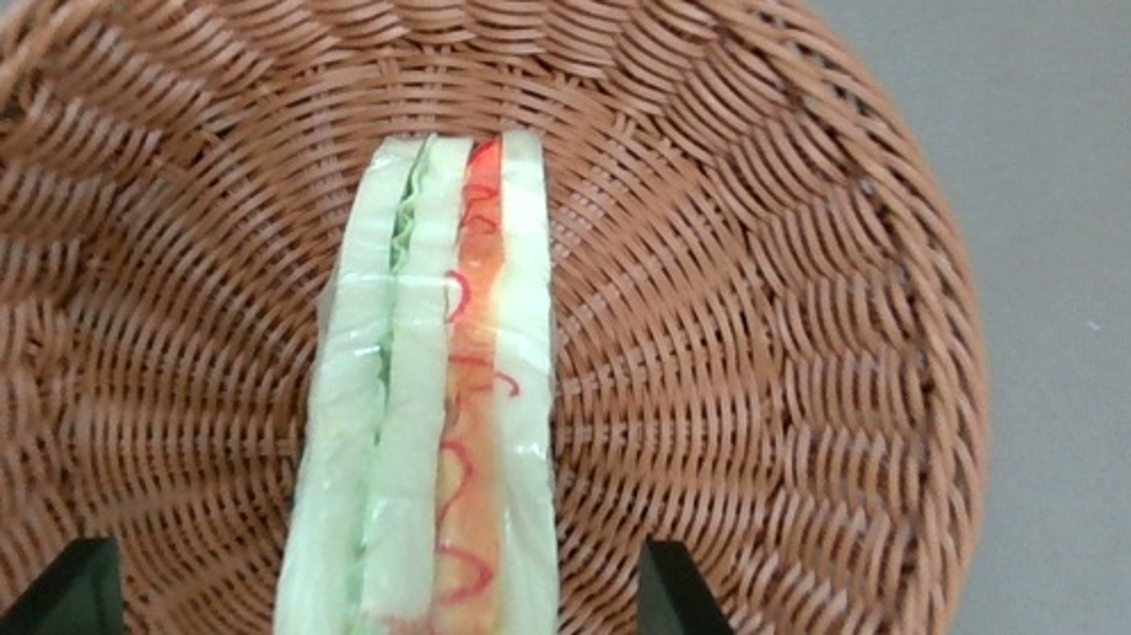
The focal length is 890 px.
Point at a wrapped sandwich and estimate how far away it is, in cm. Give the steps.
Location: (428, 442)
Edge pixels: (304, 438), (550, 453)
Size in pixels = √((550 - 304)² + (453 - 438)²) = 246 px
Physical size ≈ 5.0 cm
Depth = focal length · physical size / size in pixels = 890 · 5.0 / 246 = 18.1 cm
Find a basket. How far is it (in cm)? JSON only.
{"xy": [14, 283], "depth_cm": 24.9}
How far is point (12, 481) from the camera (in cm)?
25.7
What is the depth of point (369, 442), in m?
0.17
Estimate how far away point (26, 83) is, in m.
0.22
